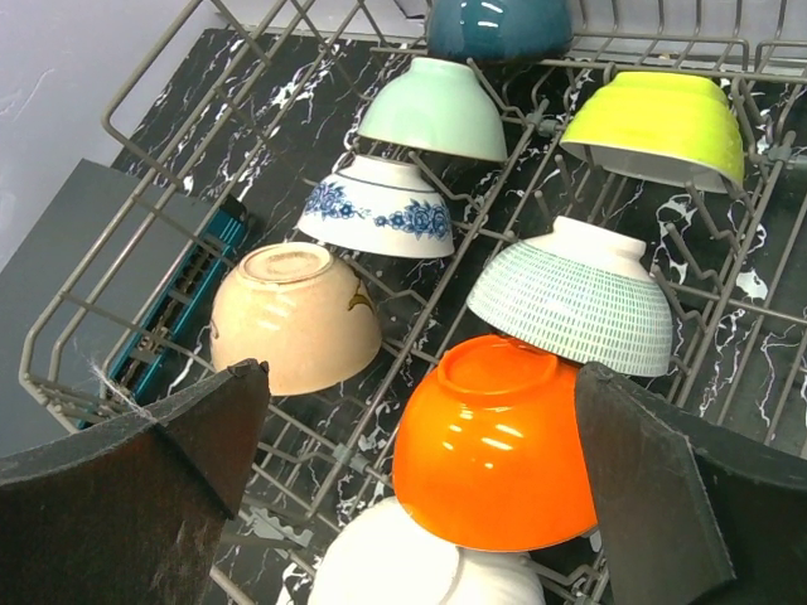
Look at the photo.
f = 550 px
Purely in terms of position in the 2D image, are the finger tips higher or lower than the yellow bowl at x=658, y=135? In the 2D image, the finger tips appear lower than the yellow bowl at x=658, y=135.
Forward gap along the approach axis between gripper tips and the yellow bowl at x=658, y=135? The yellow bowl at x=658, y=135 is 169 mm ahead.
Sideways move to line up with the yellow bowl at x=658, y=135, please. 122 mm to the right to line up with the yellow bowl at x=658, y=135.
